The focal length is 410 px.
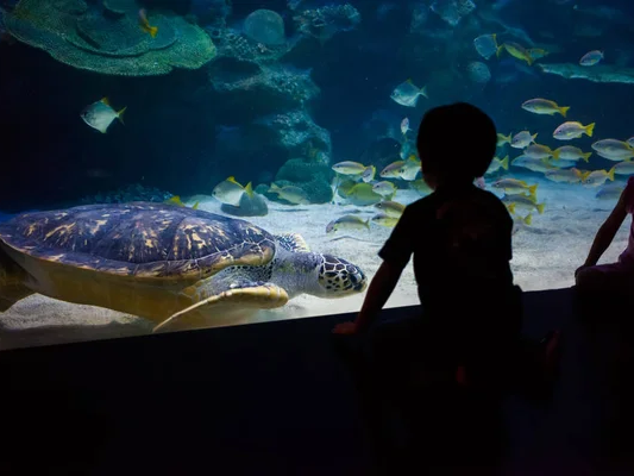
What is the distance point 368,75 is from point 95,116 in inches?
334

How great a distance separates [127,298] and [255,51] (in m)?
7.54

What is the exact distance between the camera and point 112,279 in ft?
7.38

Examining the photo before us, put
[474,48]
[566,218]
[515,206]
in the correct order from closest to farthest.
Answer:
[515,206] < [566,218] < [474,48]

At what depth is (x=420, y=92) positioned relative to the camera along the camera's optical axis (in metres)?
7.37

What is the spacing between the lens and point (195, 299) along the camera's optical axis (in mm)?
2403

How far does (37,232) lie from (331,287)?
1791 mm

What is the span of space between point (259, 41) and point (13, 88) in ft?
14.4

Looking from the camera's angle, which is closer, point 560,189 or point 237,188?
point 237,188

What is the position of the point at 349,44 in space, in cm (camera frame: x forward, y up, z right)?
(1109, 520, 86)

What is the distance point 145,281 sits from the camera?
2.26 meters

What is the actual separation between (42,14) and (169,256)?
19.4 feet

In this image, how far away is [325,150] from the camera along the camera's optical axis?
8793 mm

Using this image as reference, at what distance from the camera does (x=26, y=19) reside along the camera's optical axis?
5.86 meters

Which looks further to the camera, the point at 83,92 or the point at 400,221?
the point at 83,92

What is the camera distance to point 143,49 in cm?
693

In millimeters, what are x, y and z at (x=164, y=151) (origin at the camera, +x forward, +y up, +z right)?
(8372, 1765, -3118)

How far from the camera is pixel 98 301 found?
2390 mm

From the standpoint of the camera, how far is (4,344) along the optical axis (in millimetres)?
2097

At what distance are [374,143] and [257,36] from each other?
3626mm

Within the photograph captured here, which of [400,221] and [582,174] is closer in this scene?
[400,221]

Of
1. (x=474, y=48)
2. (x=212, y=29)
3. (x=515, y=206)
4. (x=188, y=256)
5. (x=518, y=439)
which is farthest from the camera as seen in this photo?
(x=474, y=48)

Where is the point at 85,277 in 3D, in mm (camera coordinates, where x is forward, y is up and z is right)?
(2276, -222, -1295)
